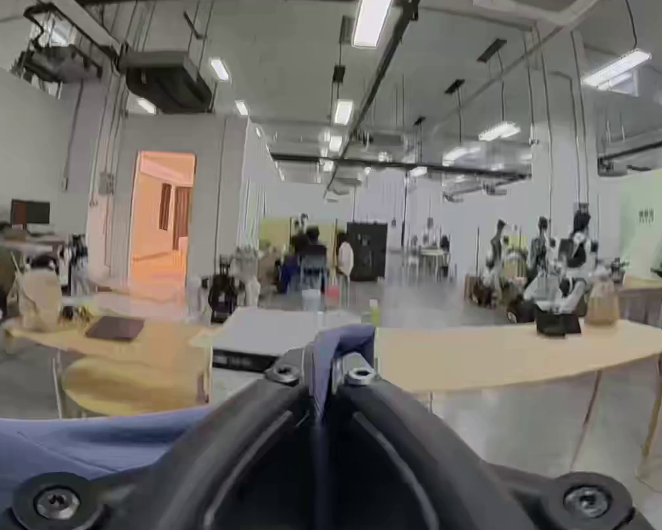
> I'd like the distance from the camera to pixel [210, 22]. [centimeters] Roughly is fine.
I'd say 586 centimetres.
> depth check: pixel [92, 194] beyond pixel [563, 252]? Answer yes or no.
yes
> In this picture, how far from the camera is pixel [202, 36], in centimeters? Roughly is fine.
I'd say 631 centimetres.
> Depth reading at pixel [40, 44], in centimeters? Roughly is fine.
Roughly 358 centimetres from the viewpoint.
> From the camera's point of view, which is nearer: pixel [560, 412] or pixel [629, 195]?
That would be pixel [560, 412].
